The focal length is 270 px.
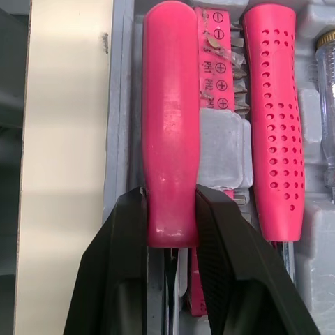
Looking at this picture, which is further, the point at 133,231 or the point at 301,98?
the point at 301,98

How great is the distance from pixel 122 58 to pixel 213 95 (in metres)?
0.039

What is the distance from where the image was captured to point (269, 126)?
113mm

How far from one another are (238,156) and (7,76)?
20.4 centimetres

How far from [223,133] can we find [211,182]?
2.0 centimetres

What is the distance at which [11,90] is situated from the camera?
0.727ft

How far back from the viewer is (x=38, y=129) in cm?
11.6

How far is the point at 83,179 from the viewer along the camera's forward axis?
11.7 cm

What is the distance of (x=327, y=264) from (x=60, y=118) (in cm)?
12.5

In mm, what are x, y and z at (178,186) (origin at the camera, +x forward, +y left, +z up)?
(88, -3, -6)

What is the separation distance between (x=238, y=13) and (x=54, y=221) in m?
0.120

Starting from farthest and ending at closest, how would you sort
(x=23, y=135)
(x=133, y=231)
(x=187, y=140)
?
1. (x=23, y=135)
2. (x=187, y=140)
3. (x=133, y=231)

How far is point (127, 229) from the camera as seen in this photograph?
0.224ft

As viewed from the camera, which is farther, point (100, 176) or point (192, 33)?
point (100, 176)

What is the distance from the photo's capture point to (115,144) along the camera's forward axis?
0.099 m

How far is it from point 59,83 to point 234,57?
3.04 inches

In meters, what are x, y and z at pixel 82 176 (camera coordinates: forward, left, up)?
(0.117, 0.037, -0.004)

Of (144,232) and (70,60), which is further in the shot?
(70,60)

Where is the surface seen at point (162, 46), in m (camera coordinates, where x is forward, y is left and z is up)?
(0.093, 0.002, 0.041)

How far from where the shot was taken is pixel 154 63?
3.65 inches

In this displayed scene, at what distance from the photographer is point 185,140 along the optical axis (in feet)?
0.295

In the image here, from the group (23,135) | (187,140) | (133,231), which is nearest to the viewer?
(133,231)

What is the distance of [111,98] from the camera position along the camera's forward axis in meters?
0.102
